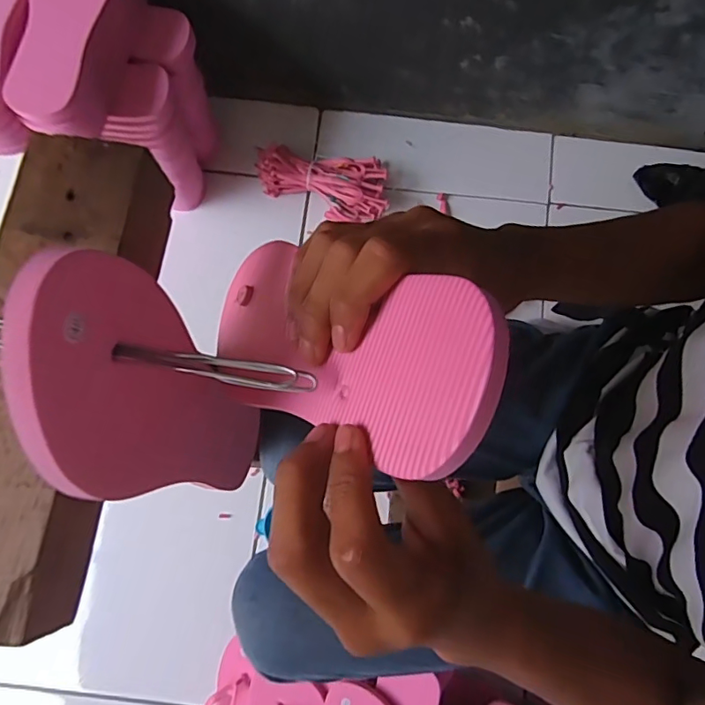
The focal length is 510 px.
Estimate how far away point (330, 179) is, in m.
0.797
